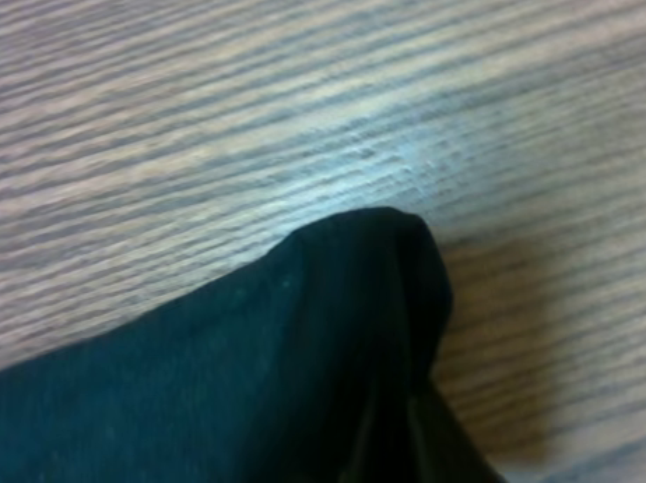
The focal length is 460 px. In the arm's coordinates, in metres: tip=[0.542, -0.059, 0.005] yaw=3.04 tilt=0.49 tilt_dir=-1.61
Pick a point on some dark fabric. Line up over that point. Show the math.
Dark fabric: pixel (260, 384)
Going straight down, the gripper lands at: (389, 385)
Gap right in the image ≈ -0.028 m
Gap up in the image ≈ 0.000 m
Image right, in the arm's axes = (cos(yaw), sin(yaw)) = (cos(3.04), sin(3.04)) = (-0.995, 0.101)
Image up, in the arm's axes = (-sin(yaw), cos(yaw)) = (-0.101, -0.995)
Move = gap right * image right + gap up * image up = -0.028 * (-0.995, 0.101) + 0.000 * (-0.101, -0.995) = (0.028, -0.003) m
Target = tip + move = (0.542, -0.059) + (0.028, -0.003) = (0.570, -0.062) m
Distance to move = sqrt(0.028^2 + (-0.003)^2) = 0.028 m
Lined up before moving (within 0.02 m)? 0.028 >= 0.02, so no
